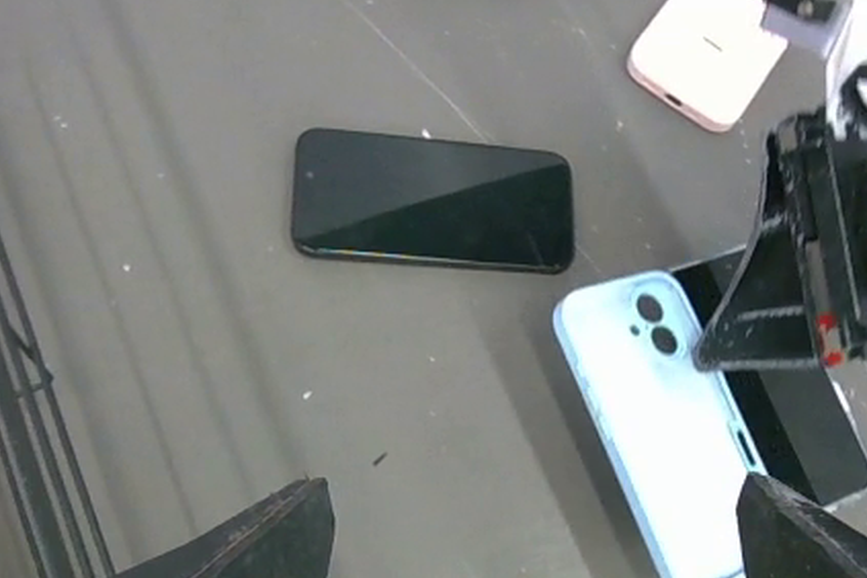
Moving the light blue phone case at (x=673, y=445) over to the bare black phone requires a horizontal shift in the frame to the left.
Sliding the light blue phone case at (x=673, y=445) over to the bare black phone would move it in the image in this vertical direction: up.
